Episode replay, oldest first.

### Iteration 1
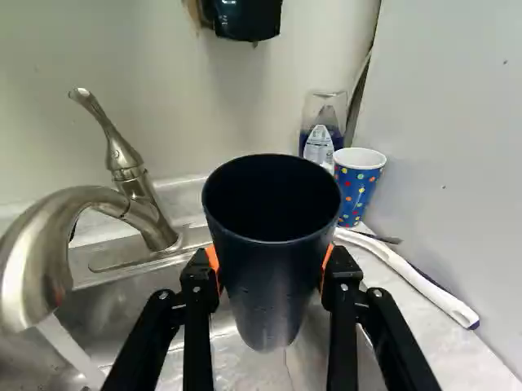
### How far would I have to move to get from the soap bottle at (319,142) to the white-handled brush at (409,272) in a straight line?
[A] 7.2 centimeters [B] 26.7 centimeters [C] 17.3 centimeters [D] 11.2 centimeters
[B]

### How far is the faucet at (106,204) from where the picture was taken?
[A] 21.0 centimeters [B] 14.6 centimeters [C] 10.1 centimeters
[A]

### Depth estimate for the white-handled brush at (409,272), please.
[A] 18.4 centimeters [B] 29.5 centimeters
[B]

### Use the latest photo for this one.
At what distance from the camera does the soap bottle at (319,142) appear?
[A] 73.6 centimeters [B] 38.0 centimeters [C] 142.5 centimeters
[B]

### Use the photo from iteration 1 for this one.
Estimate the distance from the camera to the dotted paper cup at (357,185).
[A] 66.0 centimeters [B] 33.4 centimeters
[B]


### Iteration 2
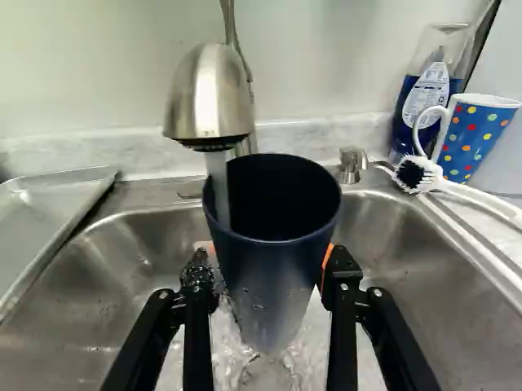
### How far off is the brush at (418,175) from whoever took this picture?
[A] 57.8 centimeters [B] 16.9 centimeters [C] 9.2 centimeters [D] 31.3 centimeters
[D]

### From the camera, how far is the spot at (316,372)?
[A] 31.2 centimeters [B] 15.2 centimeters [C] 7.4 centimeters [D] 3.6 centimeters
[A]

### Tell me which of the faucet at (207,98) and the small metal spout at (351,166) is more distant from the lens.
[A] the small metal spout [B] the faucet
[A]


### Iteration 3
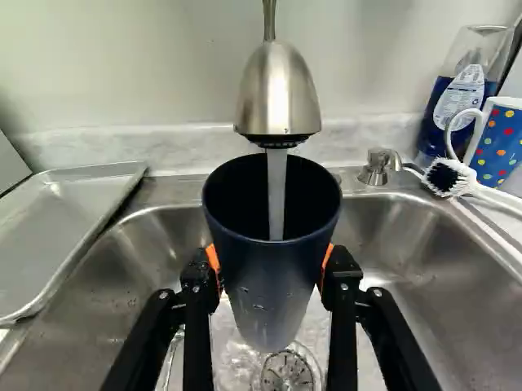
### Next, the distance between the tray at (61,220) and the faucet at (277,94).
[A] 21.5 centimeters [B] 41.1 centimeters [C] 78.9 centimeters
[B]

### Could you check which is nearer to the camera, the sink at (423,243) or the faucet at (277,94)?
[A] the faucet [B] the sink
[A]

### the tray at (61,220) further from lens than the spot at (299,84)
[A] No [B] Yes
[B]

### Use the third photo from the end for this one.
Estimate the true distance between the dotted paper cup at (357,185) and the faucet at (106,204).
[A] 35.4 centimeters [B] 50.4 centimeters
[A]

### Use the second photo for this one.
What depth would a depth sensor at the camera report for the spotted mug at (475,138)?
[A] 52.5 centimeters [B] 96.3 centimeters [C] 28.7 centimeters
[C]


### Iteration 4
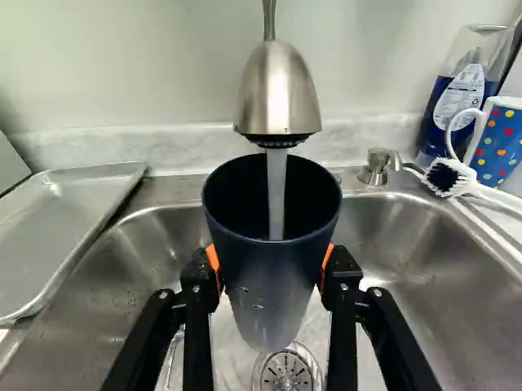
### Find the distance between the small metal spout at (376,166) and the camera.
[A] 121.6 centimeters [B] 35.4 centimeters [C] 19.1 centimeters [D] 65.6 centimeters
[B]

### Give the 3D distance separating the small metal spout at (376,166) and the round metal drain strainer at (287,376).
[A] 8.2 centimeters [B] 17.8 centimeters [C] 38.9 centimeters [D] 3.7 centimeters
[C]

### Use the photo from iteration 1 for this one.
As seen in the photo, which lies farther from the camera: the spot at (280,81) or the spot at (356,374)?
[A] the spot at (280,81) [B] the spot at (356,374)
[A]

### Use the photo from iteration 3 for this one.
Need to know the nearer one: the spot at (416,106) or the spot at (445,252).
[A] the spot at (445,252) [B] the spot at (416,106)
[A]

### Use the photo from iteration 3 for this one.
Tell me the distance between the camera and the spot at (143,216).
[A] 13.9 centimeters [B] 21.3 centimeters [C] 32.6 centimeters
[C]

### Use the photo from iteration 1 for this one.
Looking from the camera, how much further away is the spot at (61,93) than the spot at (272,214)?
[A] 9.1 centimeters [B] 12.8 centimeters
[B]

